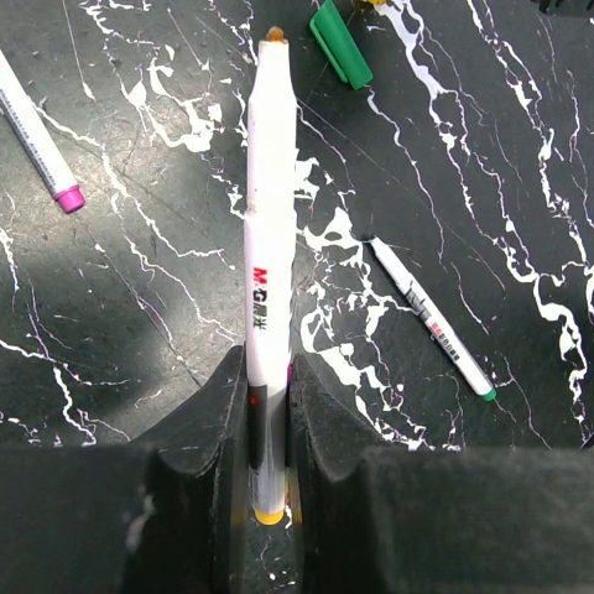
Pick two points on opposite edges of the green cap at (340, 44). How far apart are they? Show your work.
Real size ≈ 1.4 cm
Opposite edges: (325, 53), (352, 38)
Apparent size = √((352 − 325)² + (53 − 38)²) = 31 px
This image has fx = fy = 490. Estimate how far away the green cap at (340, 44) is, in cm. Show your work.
Distance from the camera = focal length × real size ÷ apparent size = 490 × 1.4 ÷ 31 = 22.1 cm
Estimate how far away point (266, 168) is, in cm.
8.4
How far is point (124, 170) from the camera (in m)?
0.203
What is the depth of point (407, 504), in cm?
3.2
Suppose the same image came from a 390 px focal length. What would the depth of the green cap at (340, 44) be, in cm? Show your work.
Distance from the camera = focal length × real size ÷ apparent size = 390 × 1.4 ÷ 31 = 17.6 cm
